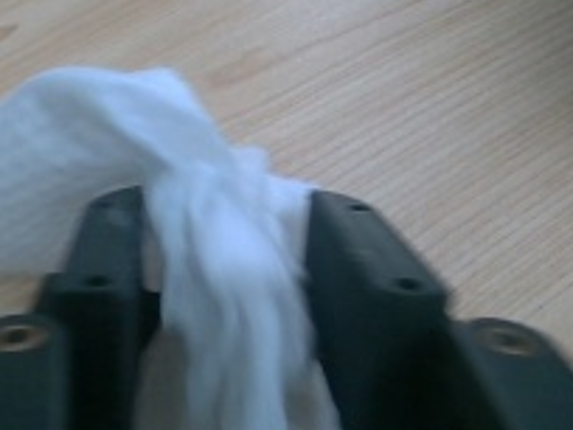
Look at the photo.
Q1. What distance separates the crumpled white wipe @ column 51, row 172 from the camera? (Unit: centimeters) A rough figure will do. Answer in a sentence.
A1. The crumpled white wipe @ column 51, row 172 lies at roughly 11 cm from the camera.

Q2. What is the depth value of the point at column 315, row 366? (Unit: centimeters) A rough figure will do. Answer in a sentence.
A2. The distance between the lens and the point at column 315, row 366 is 9 cm.

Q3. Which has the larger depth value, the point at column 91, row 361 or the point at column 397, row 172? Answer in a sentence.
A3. In this photo, of the point at column 91, row 361 and the point at column 397, row 172, the more distant one is the point at column 397, row 172.

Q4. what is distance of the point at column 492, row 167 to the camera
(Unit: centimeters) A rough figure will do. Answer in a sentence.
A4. In this image, the depth of the point at column 492, row 167 is roughly 16 cm.

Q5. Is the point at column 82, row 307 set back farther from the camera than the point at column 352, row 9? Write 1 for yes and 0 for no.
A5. 0

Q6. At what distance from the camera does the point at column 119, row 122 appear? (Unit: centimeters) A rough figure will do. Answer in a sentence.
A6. Relative to the camera, the point at column 119, row 122 sits at a depth of 10 cm.

